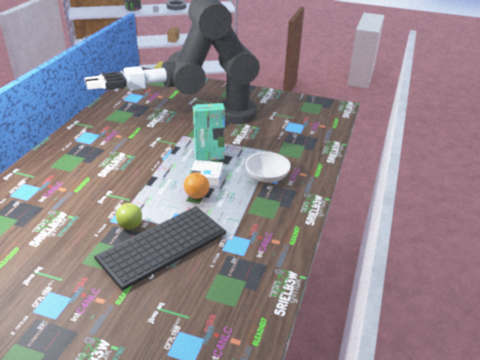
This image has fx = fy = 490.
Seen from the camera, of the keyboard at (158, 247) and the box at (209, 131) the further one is the box.
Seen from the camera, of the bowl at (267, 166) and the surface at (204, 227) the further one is the bowl at (267, 166).
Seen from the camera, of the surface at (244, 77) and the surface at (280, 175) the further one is the surface at (244, 77).
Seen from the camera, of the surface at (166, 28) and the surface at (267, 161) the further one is the surface at (166, 28).
